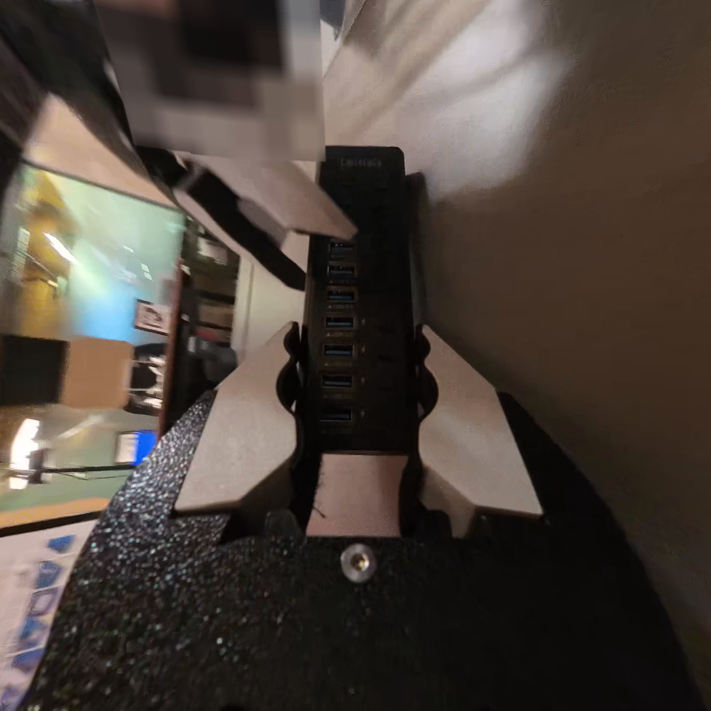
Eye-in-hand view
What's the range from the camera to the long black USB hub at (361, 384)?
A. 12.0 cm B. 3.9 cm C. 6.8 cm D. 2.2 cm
A
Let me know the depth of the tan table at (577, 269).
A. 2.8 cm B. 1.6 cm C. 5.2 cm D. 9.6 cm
D
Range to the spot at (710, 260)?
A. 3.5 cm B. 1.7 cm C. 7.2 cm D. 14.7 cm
C
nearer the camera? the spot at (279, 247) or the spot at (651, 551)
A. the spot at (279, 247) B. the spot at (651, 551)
B
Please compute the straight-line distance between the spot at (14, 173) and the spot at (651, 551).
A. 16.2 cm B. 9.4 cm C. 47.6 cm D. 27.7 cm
D
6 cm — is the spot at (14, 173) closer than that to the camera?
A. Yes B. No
B
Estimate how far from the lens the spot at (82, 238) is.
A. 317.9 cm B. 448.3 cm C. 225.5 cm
A
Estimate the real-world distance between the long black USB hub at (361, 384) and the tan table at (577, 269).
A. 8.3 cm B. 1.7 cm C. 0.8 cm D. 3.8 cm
A
